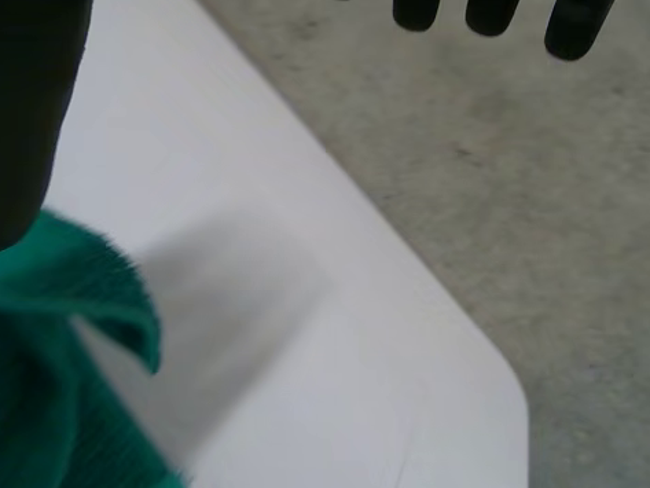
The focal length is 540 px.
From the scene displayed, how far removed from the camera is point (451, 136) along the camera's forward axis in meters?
0.542

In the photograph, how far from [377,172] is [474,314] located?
0.188 m

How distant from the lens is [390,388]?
0.389 meters

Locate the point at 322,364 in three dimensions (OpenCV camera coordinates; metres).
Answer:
(-0.002, 0.076, 0.348)

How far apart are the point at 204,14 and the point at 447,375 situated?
0.424 metres

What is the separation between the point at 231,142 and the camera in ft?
1.441

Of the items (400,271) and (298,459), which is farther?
(400,271)

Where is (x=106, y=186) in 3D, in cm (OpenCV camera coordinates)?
(-13.0, -3.5, 31.9)

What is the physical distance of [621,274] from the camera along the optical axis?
53.1cm

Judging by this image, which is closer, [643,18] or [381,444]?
[381,444]

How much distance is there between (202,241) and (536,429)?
0.468 meters

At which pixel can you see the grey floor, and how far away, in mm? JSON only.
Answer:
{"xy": [601, 246], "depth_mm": 530}

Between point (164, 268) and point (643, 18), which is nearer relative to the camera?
point (164, 268)

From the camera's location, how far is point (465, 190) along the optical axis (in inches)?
21.89

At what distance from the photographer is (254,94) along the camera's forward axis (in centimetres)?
52.0

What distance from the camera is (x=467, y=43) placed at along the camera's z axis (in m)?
0.508

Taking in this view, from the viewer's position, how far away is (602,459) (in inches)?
23.85

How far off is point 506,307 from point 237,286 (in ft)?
1.141
